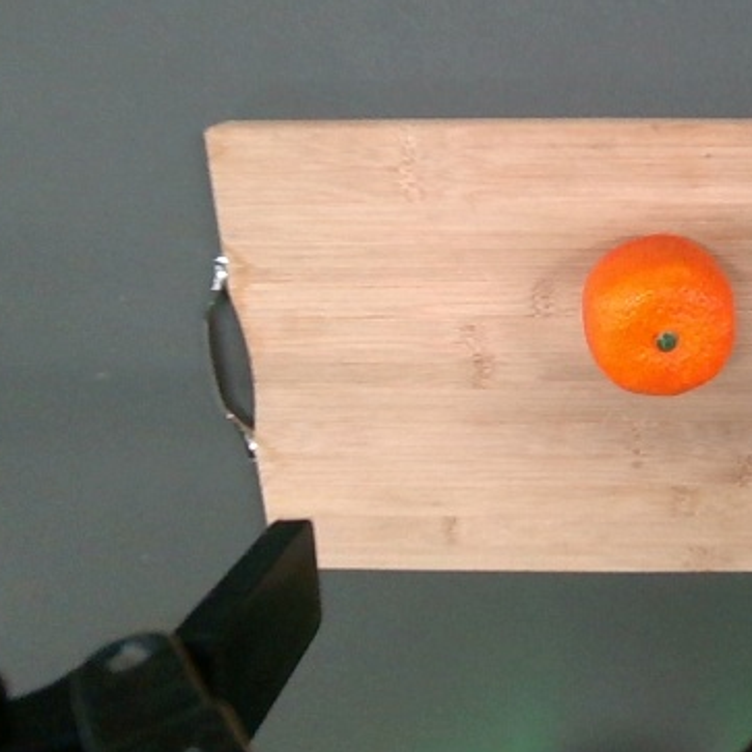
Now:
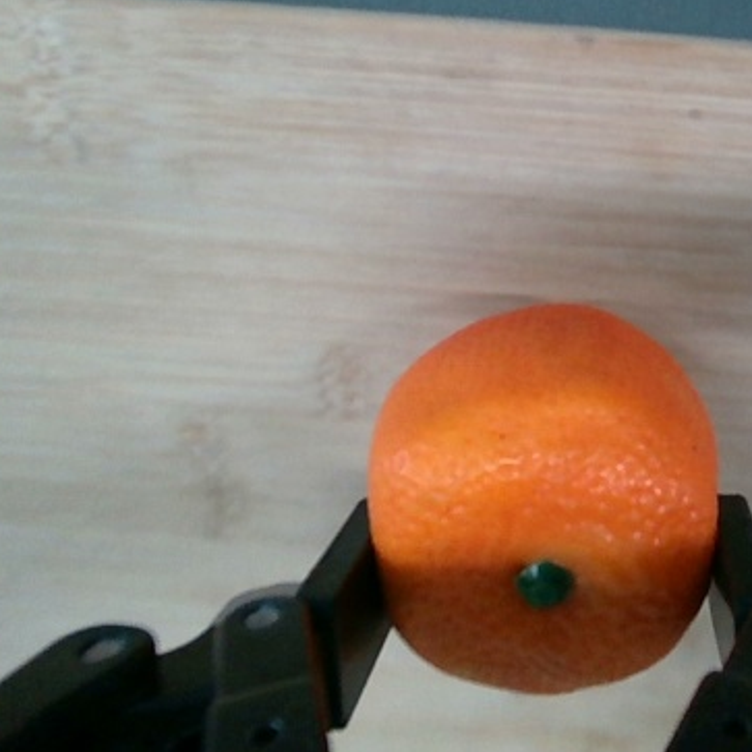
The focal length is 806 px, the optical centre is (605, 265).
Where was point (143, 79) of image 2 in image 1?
[452, 159]
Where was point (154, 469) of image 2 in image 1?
[448, 351]
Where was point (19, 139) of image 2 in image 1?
[393, 191]
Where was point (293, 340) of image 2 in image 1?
[520, 279]
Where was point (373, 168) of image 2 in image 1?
[559, 192]
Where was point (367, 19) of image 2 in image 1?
[555, 125]
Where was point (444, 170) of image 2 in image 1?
[592, 191]
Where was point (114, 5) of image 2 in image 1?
[440, 127]
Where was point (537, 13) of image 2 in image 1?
[630, 114]
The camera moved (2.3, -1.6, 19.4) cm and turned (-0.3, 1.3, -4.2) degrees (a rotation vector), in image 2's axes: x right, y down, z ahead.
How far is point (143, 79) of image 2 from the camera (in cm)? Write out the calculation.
Same point in image 1: (452, 159)
Lens distortion: small
Without the rotation = (452, 159) rotated by (0.3, -1.3, 4.2) degrees = (441, 143)
Shift in x = 441 - 143 = 298 px
Pixels from centre = 441 - 605 = -164 px
Depth = (focal length * move right - pixels from centre * move ahead) / shift = (806 * 2.3 - (-164) * 19.4) / 298 = (1853.8 - (-3181.6)) / 298 = 5035.4 / 298 = 16.9 cm
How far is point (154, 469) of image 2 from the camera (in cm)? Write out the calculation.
Same point in image 1: (448, 351)
Lens distortion: small
Without the rotation = (448, 351) rotated by (0.3, -1.3, 4.2) degrees = (423, 335)
Shift in x = 423 - 154 = 269 px
Pixels from centre = 423 - 605 = -182 px
Depth = (focal length * move right - pixels from centre * move ahead) / shift = (806 * 2.3 - (-182) * 19.4) / 269 = (1853.8 - (-3530.8)) / 269 = 5384.6 / 269 = 20.0 cm
